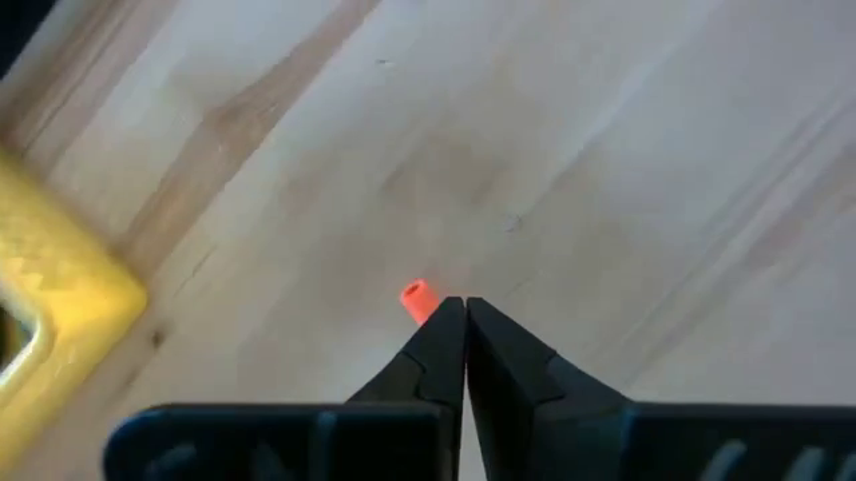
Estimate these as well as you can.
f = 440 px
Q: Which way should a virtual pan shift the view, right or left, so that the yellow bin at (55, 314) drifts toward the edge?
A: right
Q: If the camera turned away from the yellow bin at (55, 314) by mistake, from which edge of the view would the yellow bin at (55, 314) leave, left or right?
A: left
